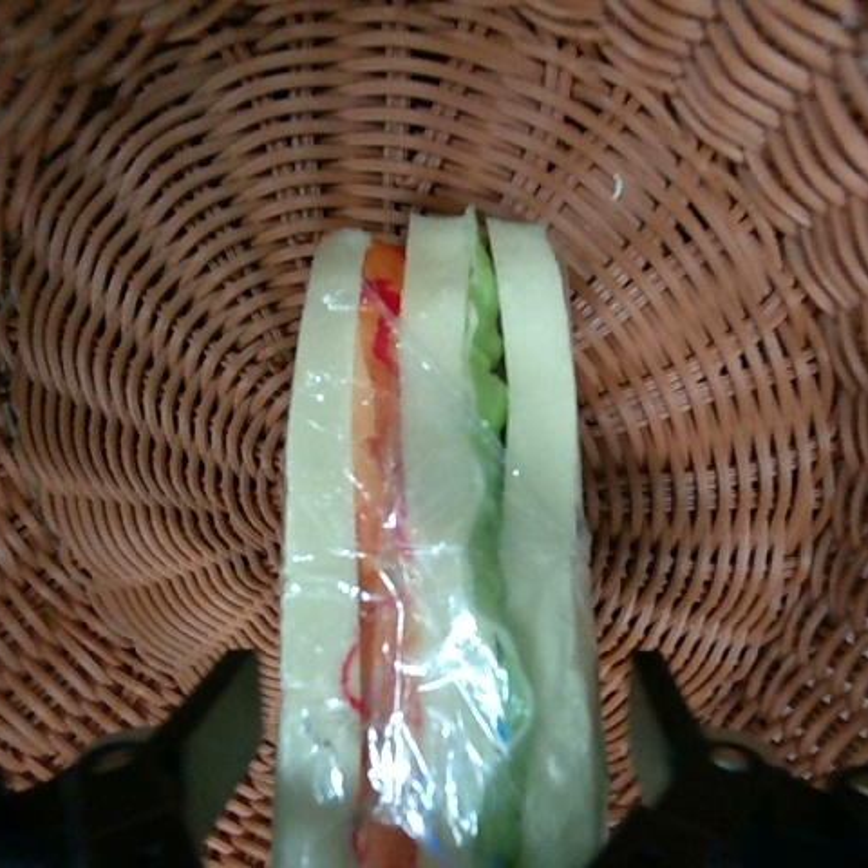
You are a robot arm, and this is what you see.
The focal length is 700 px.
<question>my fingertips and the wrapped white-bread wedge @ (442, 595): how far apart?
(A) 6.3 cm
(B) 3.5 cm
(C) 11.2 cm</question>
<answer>(A)</answer>
